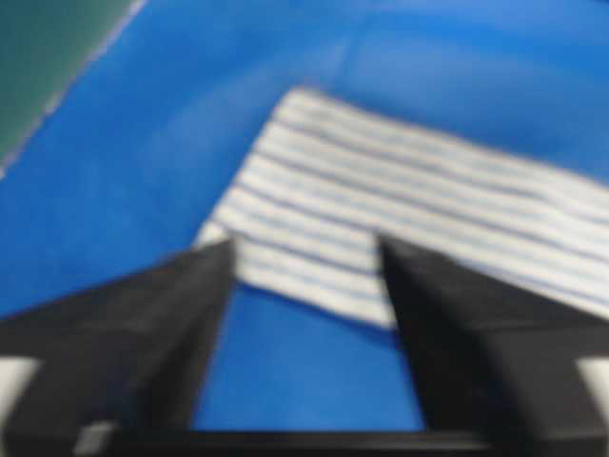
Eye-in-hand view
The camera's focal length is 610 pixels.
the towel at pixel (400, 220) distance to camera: 33.1 cm
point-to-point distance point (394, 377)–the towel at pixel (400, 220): 8.9 cm
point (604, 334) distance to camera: 9.4 cm
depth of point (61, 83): 38.4 cm
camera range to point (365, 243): 32.3 cm
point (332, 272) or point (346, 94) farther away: point (346, 94)
